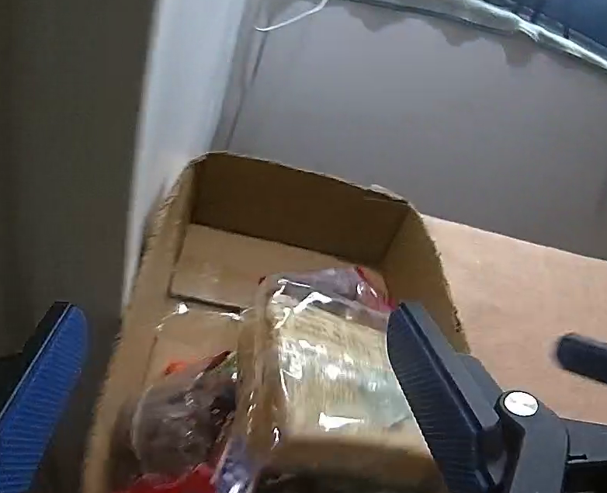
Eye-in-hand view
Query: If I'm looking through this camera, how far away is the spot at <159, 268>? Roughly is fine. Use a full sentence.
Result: The estimated depth of the spot at <159, 268> from the camera is 10 inches.
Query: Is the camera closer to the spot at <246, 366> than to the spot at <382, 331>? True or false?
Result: True.
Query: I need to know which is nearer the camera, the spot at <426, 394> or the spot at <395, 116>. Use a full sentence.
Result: For the spot at <426, 394> versus the spot at <395, 116>, closer to the camera is the spot at <426, 394>.
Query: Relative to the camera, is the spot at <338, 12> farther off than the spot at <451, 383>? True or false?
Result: True.
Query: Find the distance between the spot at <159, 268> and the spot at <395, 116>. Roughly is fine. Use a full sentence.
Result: The estimated distance from the spot at <395, 116> to the spot at <159, 268> is 26 inches.
